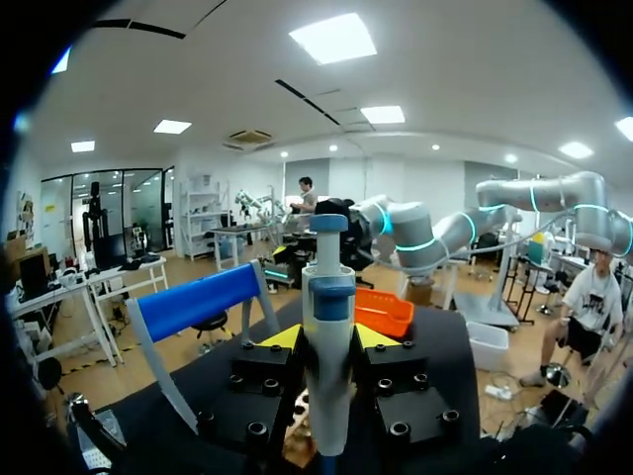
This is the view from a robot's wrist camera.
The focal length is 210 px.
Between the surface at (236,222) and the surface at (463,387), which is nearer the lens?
Closer: the surface at (463,387)
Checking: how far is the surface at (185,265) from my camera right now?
About 11.6 feet from the camera.
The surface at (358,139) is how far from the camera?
That's 12.5 feet.
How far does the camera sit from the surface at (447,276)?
That's 10.2 feet.
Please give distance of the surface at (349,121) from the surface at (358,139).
It's about 2.4 feet.
